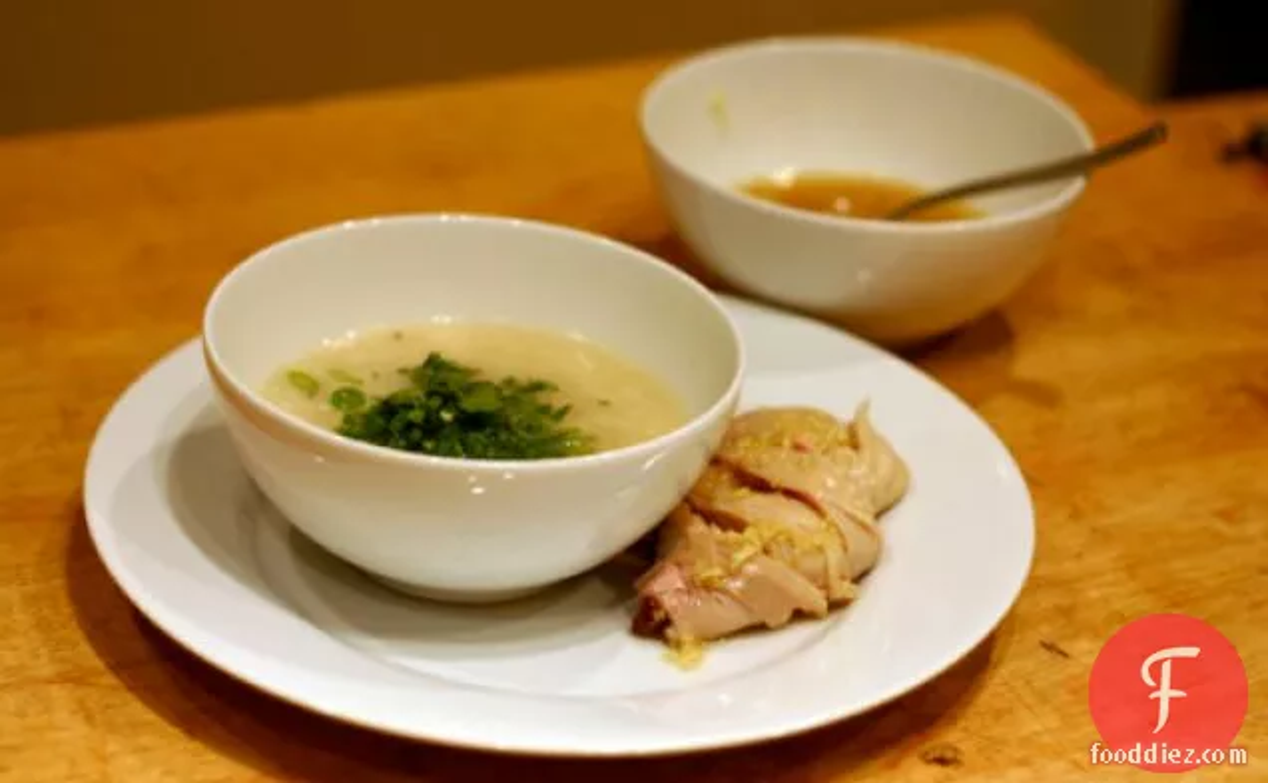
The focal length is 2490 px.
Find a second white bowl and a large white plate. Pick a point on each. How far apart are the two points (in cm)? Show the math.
Second white bowl: pixel (858, 138), depth ≈ 94.7 cm
Large white plate: pixel (571, 626), depth ≈ 66.4 cm
Offset in the image plane ≈ 18.9 cm
Depth offset = 94.7 - 66.4 = 28.3 cm
Distance = √(offset in the image plane² + depth offset²) = √(18.9² + 28.3²) = 34.0 cm
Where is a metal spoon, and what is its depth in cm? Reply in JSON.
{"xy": [1039, 172], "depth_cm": 85.1}
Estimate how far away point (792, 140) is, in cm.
94.5
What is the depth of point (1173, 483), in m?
0.760
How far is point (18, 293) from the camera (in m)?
0.823
